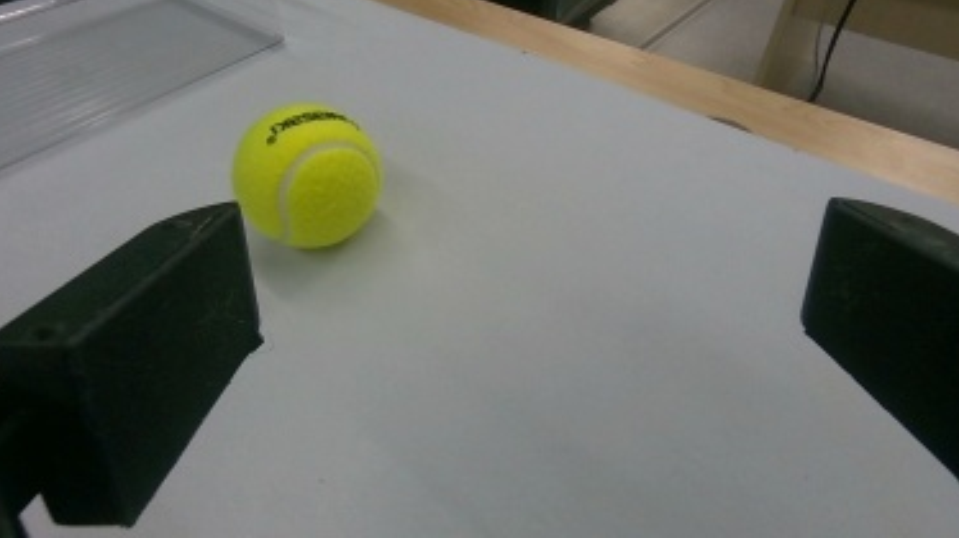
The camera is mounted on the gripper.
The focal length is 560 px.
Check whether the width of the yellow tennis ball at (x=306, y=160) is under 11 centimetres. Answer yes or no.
Yes
